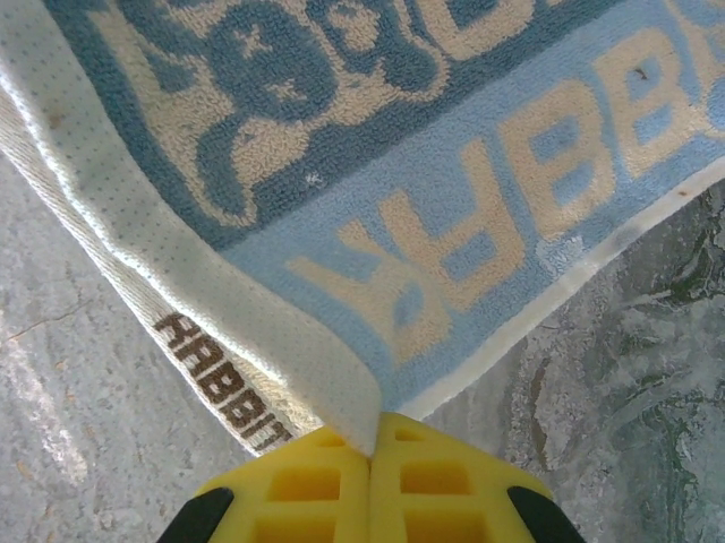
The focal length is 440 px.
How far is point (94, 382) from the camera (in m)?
0.11
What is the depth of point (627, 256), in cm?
15.5
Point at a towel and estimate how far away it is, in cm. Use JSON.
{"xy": [338, 198], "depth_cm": 10.9}
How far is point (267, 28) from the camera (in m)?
0.10
